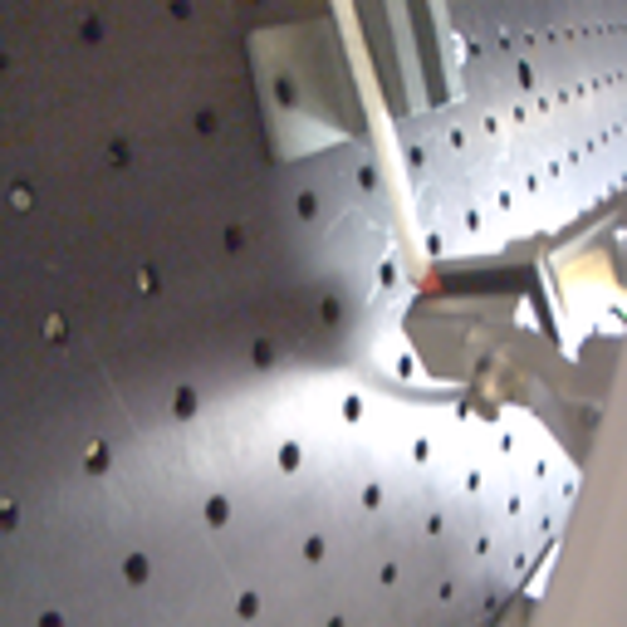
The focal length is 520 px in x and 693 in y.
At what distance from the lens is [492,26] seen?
7.87 inches

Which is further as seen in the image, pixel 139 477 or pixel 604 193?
pixel 604 193

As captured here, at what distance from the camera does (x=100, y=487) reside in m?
0.114

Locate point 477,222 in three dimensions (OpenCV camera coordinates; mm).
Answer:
(62, -28, 194)

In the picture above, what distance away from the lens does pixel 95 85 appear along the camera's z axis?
11.1 cm

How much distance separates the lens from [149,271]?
0.123 meters

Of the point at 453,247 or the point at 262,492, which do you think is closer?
the point at 262,492

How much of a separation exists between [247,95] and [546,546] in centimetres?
21.4

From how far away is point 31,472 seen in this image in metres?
0.104

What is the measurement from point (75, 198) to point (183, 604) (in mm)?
83

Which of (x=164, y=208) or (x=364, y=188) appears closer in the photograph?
(x=164, y=208)

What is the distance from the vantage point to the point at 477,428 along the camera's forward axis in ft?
0.639

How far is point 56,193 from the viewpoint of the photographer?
107mm

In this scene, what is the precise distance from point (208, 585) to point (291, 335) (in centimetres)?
5.7

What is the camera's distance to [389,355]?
16.6 cm

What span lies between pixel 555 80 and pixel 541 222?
0.201 ft

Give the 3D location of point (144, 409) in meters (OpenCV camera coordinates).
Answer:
(-0.042, 0.017, 0.120)

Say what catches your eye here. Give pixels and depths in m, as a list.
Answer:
- pale block (345, 75): 0.146 m
